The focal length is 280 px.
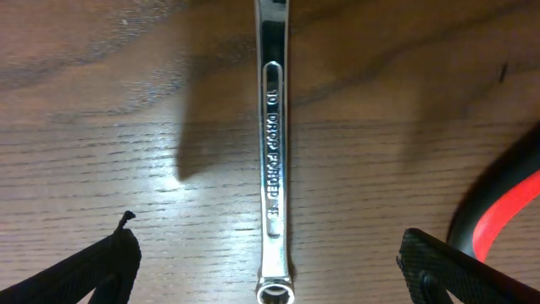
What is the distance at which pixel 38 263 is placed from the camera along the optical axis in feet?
0.457

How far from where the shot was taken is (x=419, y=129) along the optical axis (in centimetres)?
10.4

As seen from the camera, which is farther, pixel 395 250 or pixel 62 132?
pixel 395 250

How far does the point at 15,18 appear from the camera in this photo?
0.296 feet

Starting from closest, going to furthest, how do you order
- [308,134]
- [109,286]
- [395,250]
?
1. [109,286]
2. [308,134]
3. [395,250]

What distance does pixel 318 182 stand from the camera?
0.376 ft

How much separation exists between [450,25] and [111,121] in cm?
12.5

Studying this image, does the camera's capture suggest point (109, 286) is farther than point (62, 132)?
No

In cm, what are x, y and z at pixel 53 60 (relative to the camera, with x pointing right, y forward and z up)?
(-7.7, 9.6, 3.2)

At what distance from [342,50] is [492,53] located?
0.050m

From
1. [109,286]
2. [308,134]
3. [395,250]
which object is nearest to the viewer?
[109,286]

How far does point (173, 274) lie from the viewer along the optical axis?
14.0 centimetres

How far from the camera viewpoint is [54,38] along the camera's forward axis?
93 mm

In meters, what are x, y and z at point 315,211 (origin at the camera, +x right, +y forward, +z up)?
(0.020, 0.121, -0.026)

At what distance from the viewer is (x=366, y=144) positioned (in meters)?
0.107

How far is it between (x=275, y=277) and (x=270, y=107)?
80 mm

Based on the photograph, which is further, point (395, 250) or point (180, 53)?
point (395, 250)

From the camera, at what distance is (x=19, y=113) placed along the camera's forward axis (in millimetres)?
105

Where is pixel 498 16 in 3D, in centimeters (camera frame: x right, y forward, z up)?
(7.3, 8.7, 4.3)

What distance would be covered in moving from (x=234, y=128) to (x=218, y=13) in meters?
0.040

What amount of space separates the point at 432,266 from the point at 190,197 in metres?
0.092

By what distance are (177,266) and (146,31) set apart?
10.8 cm

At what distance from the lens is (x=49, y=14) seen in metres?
0.090
